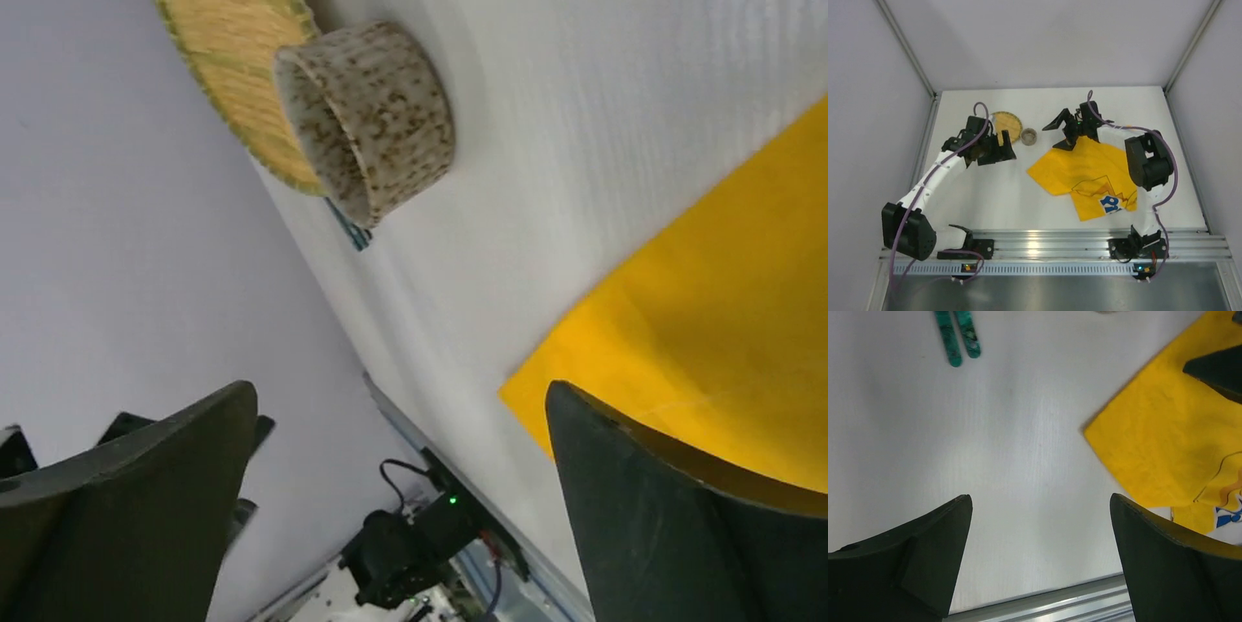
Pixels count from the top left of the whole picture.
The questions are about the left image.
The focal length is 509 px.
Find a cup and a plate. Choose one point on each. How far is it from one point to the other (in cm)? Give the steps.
Cup: pixel (370, 116), depth ≈ 16.8 cm
Plate: pixel (233, 50), depth ≈ 29.9 cm
Gap across the image ≈ 13.0 cm
Depth gap = 29.9 - 16.8 = 13.1 cm
Distance = √(gap across the image² + depth gap²) = √(13.0² + 13.1²) = 18.5 cm
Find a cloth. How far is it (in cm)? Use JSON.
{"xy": [699, 376], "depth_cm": 14.2}
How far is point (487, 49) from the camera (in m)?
0.14
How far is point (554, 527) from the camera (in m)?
0.37
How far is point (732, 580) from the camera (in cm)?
6.3
